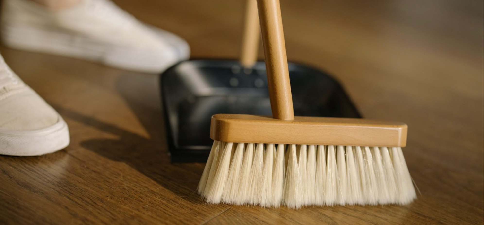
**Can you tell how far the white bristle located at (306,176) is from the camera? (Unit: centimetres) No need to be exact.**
The white bristle located at (306,176) appears at a camera distance of 96 centimetres.

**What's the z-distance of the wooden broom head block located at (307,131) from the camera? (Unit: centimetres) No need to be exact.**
The wooden broom head block located at (307,131) has a depth from the camera of 94 centimetres.

